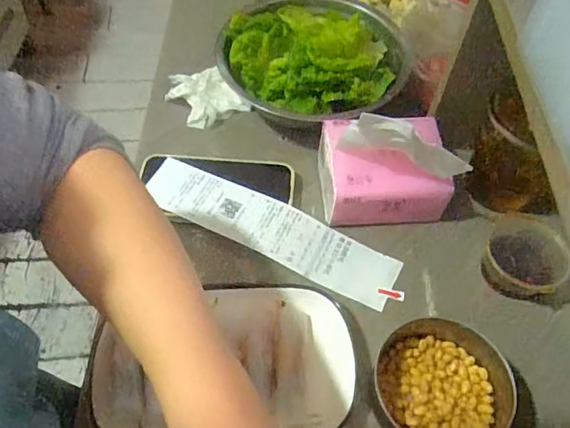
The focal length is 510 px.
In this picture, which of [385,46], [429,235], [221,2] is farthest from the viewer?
[221,2]

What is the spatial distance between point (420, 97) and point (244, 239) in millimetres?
234

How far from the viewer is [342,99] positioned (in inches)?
20.17

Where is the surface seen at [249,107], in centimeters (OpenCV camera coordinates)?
(-3.9, -11.4, 55.5)

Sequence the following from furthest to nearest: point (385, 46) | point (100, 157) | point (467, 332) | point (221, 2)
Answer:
point (221, 2) → point (385, 46) → point (467, 332) → point (100, 157)

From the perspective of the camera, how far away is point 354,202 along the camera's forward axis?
0.451 meters

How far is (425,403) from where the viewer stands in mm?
384

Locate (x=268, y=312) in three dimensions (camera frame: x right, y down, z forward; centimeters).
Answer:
(-1.3, 8.0, 41.2)

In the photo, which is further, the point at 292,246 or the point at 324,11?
the point at 324,11

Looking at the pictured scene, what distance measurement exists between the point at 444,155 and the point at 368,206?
0.275 feet

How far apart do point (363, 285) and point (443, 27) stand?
351 mm

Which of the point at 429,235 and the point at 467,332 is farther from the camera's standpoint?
the point at 429,235

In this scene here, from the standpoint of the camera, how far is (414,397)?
0.388 m

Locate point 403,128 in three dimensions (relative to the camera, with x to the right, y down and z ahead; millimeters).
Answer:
(90, -64, 391)

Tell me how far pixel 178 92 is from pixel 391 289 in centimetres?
29.8

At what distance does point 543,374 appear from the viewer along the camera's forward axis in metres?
0.417

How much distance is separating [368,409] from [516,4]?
0.308 meters

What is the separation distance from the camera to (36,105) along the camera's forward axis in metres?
0.296

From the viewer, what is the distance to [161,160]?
0.512 metres

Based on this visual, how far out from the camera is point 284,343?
39.9 centimetres

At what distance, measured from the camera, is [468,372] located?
1.284 feet

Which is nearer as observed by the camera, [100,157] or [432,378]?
[100,157]

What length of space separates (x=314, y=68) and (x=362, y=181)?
5.04 inches
